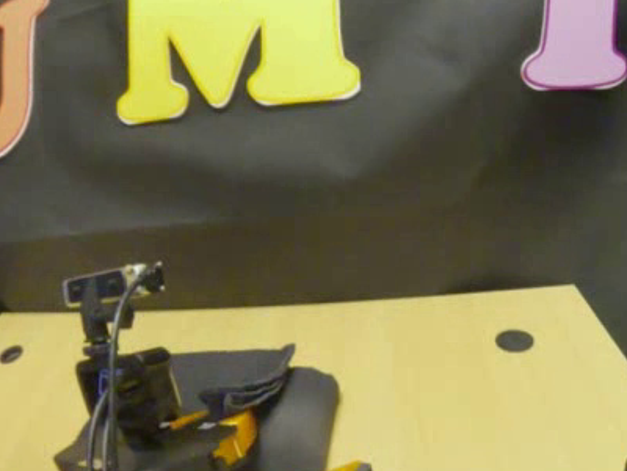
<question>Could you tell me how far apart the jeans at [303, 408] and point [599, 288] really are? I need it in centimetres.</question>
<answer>Roughly 54.2 centimetres.</answer>
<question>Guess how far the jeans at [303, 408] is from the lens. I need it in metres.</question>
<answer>The jeans at [303, 408] sits about 0.565 metres away.</answer>
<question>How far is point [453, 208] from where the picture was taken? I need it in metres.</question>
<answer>Depth: 0.700 metres.</answer>
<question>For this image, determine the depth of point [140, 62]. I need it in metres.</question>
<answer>Estimated at 0.646 metres.</answer>
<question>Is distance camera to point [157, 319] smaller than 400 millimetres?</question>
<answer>No.</answer>
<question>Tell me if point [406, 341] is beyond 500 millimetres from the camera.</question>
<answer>Yes.</answer>
